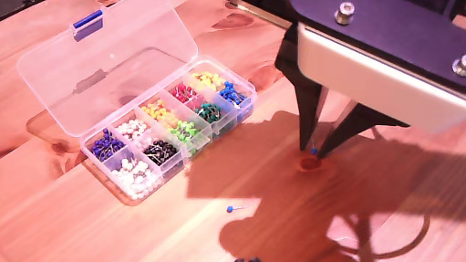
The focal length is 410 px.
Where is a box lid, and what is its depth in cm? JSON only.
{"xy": [105, 62], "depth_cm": 35.1}
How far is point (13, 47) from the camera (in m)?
0.379
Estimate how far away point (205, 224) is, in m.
0.276
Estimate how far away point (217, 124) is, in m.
0.303
